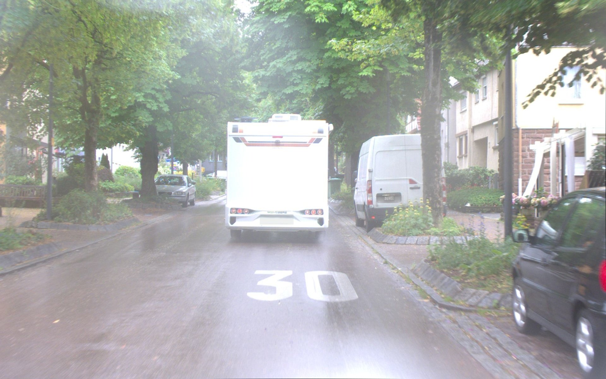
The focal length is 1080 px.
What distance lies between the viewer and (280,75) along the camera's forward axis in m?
36.7

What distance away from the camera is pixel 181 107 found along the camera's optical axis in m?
46.8

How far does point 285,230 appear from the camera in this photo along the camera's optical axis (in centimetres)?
2302

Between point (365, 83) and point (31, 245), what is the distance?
18543mm

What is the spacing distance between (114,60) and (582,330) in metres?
23.7

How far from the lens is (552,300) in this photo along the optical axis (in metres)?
7.57

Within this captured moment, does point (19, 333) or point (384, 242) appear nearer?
point (19, 333)

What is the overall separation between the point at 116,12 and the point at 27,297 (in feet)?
28.1

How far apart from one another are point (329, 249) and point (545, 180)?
11.4 meters

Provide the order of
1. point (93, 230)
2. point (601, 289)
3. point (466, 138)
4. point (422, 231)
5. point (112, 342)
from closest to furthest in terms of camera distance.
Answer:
1. point (601, 289)
2. point (112, 342)
3. point (422, 231)
4. point (93, 230)
5. point (466, 138)

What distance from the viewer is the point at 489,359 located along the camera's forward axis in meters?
9.07

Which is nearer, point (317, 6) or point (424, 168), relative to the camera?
point (424, 168)

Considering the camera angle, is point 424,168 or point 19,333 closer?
point 19,333

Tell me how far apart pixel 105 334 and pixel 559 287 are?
177 inches

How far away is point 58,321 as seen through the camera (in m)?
11.1

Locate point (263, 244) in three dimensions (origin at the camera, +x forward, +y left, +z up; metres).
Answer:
(23.03, 0.79, -1.24)

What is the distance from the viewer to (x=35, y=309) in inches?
480

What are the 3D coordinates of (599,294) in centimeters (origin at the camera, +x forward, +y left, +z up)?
(743, -205, -74)

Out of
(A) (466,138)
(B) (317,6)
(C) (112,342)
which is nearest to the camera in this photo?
(C) (112,342)

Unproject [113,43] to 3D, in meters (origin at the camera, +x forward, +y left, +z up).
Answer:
(24.69, 4.28, 3.23)

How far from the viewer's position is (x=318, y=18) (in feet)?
135

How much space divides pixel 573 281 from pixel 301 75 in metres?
28.8

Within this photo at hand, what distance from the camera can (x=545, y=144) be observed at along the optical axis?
3117cm
